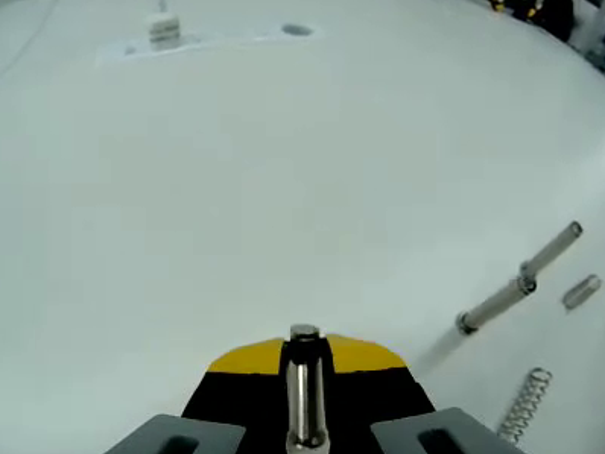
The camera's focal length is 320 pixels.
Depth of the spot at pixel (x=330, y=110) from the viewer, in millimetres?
I'd estimate 269mm.
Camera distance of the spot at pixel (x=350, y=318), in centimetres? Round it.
17cm or so.
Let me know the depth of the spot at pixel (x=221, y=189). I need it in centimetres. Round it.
Approximately 20cm.
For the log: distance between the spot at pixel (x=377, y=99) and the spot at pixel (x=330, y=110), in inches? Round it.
That's roughly 2in.
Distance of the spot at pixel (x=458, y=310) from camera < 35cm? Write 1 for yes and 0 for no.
1
